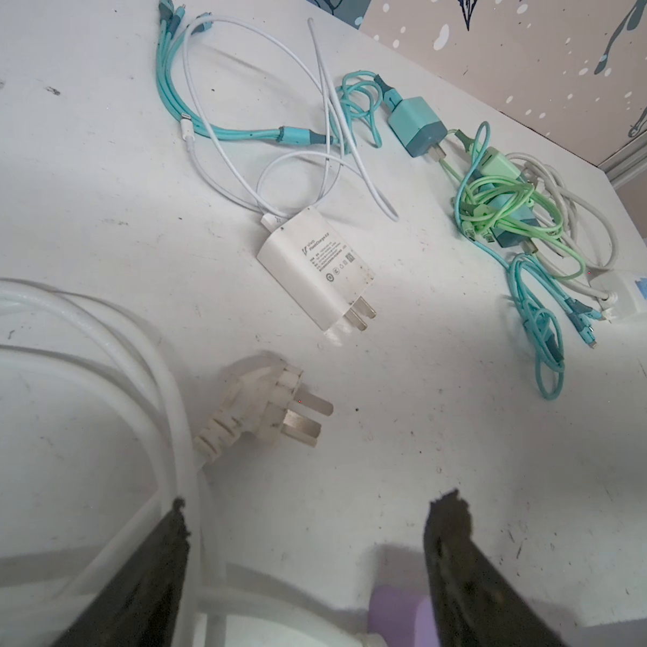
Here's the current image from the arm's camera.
(1) In a depth map where nearer surfaces are rendered brighter, which of the white charger plug @ (307, 257) or the teal adapter @ (415, 122) would appear darker?
Options: the teal adapter | the white charger plug
Solution: the teal adapter
(2) For which would a laser rangefinder at the camera measure a longer light flight time: the teal adapter @ (415, 122) or the white charger plug @ (307, 257)?
Options: the white charger plug | the teal adapter
Solution: the teal adapter
(3) To guide a person at the camera from the teal adapter @ (415, 122) to the white charger plug @ (307, 257), do I say go left or right?
Options: right | left
Solution: left
(4) Shove the white charger plug @ (307, 257) toward the teal adapter @ (415, 122): does it go left or right in this picture?
Options: left | right
Solution: right
(5) In a NumPy image array indexed as img[row, col] with row 0 at the top, is the row index of the white charger plug @ (307, 257) larger than that of the teal adapter @ (415, 122)?
Options: yes | no
Solution: yes
